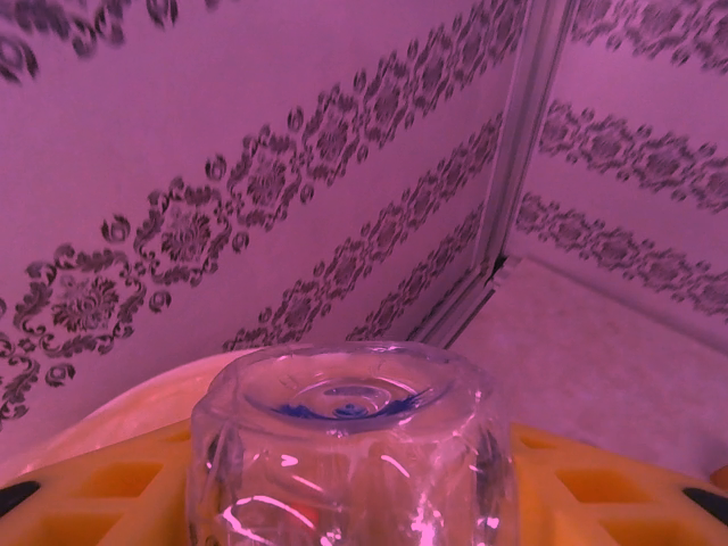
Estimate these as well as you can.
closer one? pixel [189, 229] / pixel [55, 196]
Pixel [55, 196] is closest.

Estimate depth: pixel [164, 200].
22.3 centimetres from the camera.

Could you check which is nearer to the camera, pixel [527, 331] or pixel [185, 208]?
Going with pixel [185, 208].

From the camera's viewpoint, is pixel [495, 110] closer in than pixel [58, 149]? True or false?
False.

